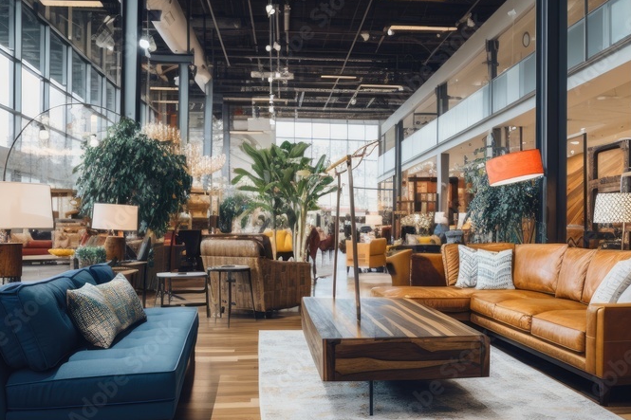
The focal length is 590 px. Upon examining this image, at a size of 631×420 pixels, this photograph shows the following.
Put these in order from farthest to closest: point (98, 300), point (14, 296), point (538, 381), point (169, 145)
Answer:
point (169, 145), point (538, 381), point (98, 300), point (14, 296)

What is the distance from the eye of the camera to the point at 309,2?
1331 cm

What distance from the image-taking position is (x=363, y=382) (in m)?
3.83

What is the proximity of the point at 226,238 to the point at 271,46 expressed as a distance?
684 centimetres

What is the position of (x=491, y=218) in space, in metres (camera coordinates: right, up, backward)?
(2.01, -0.10, -6.64)

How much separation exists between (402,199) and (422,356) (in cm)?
1683

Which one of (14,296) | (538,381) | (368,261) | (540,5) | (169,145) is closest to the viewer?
(14,296)

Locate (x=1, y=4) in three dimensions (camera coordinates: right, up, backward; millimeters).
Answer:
(-5525, 3639, -11081)

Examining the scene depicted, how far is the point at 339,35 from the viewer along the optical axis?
15395 millimetres

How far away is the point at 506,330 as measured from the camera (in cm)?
440

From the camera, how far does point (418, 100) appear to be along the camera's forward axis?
19.9 meters

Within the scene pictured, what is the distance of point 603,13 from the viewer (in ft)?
30.0

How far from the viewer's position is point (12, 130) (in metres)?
11.6

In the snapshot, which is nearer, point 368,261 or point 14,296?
point 14,296

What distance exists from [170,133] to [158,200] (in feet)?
15.9

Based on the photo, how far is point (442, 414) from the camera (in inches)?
121

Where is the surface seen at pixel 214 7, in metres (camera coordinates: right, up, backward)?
(-2.28, 4.66, -13.98)

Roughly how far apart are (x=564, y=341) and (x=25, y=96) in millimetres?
11419

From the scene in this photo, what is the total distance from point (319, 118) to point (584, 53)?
17.4 meters

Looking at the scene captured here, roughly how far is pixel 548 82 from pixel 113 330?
5.01 metres

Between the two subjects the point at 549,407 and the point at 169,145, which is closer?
the point at 549,407

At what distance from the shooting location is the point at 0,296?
250 cm

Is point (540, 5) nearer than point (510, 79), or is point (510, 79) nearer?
point (540, 5)
